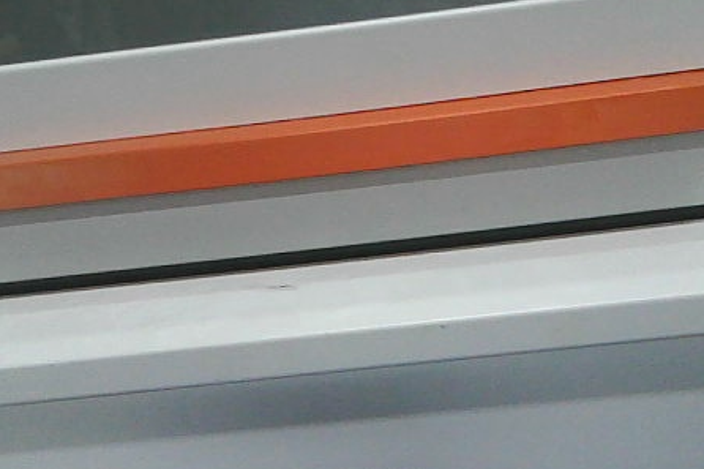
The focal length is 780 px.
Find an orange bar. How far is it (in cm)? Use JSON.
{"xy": [314, 142], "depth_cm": 34.6}
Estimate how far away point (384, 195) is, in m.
0.37
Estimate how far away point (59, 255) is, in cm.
38.9
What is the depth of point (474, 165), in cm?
36.3
